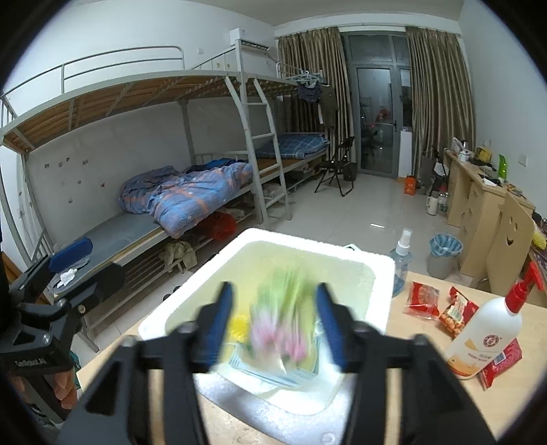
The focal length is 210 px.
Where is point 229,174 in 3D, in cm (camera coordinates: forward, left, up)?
(147.8, 32.7, 42.8)

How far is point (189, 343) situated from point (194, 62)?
301.6cm

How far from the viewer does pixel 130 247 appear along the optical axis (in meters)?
1.129

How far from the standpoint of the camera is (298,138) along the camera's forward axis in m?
3.146

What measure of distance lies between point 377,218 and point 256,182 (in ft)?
4.367

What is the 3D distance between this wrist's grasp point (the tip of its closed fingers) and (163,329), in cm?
9.8

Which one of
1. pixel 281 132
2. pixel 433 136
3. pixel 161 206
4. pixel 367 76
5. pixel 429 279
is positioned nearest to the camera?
pixel 429 279

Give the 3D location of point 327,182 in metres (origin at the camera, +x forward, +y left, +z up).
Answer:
(3.095, -0.813, 0.775)

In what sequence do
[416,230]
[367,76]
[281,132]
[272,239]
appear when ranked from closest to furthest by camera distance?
[272,239] → [416,230] → [367,76] → [281,132]

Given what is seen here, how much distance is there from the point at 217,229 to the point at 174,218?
605mm

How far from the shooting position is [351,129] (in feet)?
9.853

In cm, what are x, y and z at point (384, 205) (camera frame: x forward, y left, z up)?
(230.3, -134.6, 34.1)

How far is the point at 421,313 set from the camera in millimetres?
263

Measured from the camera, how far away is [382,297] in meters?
0.145

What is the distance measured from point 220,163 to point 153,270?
1.111 meters

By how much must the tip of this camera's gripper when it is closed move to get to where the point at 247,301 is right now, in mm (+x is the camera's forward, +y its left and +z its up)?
(115, 34, -46)

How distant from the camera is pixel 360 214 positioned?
7.081 feet

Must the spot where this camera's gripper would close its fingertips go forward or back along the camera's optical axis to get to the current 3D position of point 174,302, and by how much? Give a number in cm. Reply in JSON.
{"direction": "forward", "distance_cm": 3.4}

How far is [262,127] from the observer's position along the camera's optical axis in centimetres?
317.3

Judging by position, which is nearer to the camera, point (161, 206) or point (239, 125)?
point (161, 206)

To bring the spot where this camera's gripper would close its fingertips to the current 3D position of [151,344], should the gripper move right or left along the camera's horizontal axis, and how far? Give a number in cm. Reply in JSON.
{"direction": "left", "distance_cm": 5.1}

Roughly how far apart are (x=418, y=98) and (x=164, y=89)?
3.280m

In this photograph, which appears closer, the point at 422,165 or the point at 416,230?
the point at 416,230

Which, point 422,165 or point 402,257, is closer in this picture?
point 402,257

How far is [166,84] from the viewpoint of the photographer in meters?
1.149

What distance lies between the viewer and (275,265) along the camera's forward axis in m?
0.239

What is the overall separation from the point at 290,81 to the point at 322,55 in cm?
133.2
